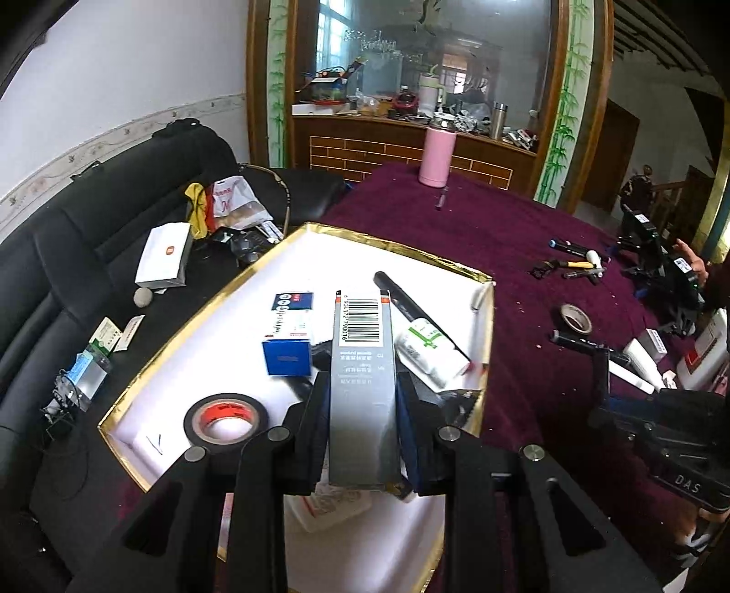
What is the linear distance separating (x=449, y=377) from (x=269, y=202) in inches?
42.72

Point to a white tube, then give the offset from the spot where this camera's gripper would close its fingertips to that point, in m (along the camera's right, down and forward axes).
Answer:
(431,351), offset (0.054, 0.000, 0.084)

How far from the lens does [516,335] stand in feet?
0.926

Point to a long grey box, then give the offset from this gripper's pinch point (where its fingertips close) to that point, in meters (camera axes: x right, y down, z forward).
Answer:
(362, 365), offset (0.000, -0.010, -0.015)

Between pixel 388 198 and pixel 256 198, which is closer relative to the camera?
pixel 388 198

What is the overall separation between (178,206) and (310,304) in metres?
0.998

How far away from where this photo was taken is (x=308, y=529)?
116 mm

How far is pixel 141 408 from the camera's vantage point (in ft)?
0.514

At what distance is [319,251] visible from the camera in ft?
1.091

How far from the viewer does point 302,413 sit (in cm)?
9.1

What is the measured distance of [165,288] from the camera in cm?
75.1

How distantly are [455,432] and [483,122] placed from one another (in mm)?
1443

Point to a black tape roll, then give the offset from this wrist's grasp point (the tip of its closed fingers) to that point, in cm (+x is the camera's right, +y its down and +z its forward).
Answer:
(224,418), offset (-10.5, 4.9, 4.9)

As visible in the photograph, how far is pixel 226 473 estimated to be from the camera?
62mm

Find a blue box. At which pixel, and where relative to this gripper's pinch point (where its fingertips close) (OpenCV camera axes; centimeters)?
(289, 332), offset (-5.1, -1.7, 5.9)

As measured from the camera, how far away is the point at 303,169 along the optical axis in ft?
4.150

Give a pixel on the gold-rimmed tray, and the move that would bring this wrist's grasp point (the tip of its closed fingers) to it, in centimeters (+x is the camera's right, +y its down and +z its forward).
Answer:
(409,253), offset (5.1, -9.5, 17.7)

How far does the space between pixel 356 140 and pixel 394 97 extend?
294 mm

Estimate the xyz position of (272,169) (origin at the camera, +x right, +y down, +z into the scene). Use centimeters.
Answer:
(-45.7, -68.2, 122.3)

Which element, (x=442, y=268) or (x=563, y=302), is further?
(x=563, y=302)

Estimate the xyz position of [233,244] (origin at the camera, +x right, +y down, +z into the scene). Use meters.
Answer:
(-0.472, -0.227, 0.922)

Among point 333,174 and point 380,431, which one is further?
point 333,174

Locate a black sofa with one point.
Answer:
(91,237)
